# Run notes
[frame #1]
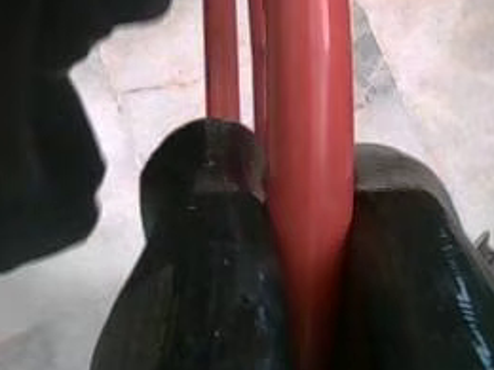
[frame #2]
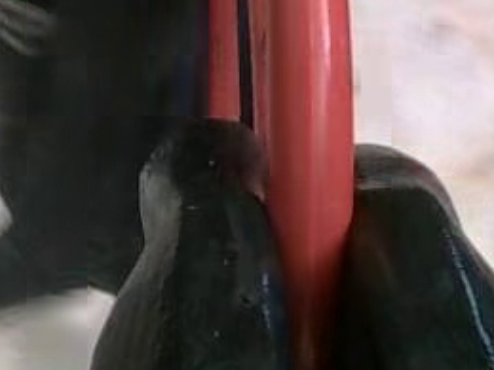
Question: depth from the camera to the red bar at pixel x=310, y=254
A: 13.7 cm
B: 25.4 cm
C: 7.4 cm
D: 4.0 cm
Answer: C

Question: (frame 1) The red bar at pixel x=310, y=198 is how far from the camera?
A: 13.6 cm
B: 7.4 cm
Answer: B

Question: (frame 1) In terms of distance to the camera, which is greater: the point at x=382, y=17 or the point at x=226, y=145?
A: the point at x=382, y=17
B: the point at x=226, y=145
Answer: A

